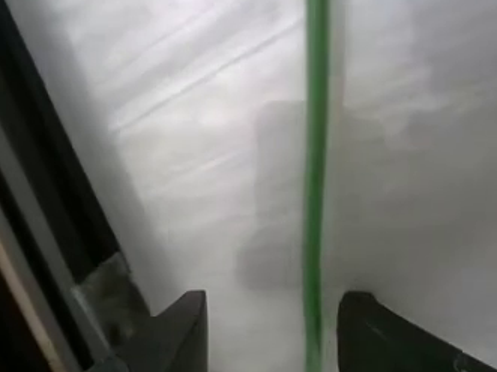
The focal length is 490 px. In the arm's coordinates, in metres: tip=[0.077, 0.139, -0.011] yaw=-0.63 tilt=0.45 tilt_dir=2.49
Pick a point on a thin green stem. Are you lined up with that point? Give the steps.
Thin green stem: pixel (314, 195)
Going straight down, the gripper lands at: (283, 301)
Offset right in the picture ≈ 0.006 m
Offset up in the picture ≈ 0.027 m
Picture right, in the arm's axes = (cos(yaw), sin(yaw)) = (cos(-0.63), sin(-0.63)) = (0.808, -0.589)
Picture up, in the arm's axes = (-sin(yaw), cos(yaw)) = (0.589, 0.808)
Move = offset right × picture right + offset up × picture up = 0.006 × (0.808, -0.589) + 0.027 × (0.589, 0.808) = (0.021, 0.018) m
Goal = tip + move = (0.077, 0.139) + (0.021, 0.018) = (0.098, 0.157) m
Length of the move = √(0.021² + 0.018²) = 0.028 m
Lined up (within 0.02 m)? 0.028 ≥ 0.02, so no
